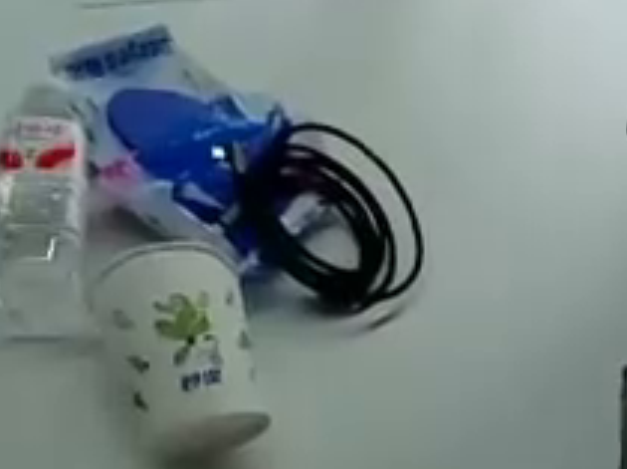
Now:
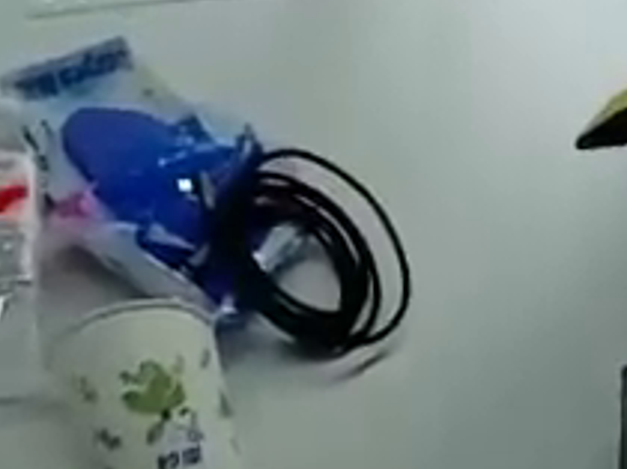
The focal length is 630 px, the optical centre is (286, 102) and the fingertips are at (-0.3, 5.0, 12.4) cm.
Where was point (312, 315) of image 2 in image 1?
[332, 273]
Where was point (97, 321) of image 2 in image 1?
[133, 258]
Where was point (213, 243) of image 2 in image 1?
[242, 204]
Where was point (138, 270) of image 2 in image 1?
[174, 224]
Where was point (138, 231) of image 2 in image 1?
[174, 188]
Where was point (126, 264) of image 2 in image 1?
[163, 220]
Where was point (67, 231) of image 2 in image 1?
[110, 191]
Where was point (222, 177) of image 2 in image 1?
[252, 147]
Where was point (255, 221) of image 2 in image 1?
[281, 189]
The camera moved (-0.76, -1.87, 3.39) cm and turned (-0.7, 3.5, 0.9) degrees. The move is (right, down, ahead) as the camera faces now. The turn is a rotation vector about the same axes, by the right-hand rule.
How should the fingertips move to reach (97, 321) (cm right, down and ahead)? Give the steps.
Same point in image 1: (133, 258)
Lens distortion: too large to triangulate
Depth by eye ≈ 22.4 cm
Right of the camera ≈ -7.3 cm
Down from the camera ≈ 8.4 cm
From the fingertips = (right, down, depth) - fingertips = (-7.3, 8.4, 22.4) - (-0.3, 5.0, 12.4) = (-7.0, 3.4, 10.0) cm
Between the fingers? no
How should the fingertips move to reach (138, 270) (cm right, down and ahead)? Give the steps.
Same point in image 1: (174, 224)
Lens distortion: too large to triangulate
Depth by eye ≈ 28.2 cm
Right of the camera ≈ -6.9 cm
Down from the camera ≈ 7.9 cm
From the fingertips = (right, down, depth) - fingertips = (-6.9, 7.9, 28.2) - (-0.3, 5.0, 12.4) = (-6.6, 2.9, 15.8) cm
Between the fingers? no
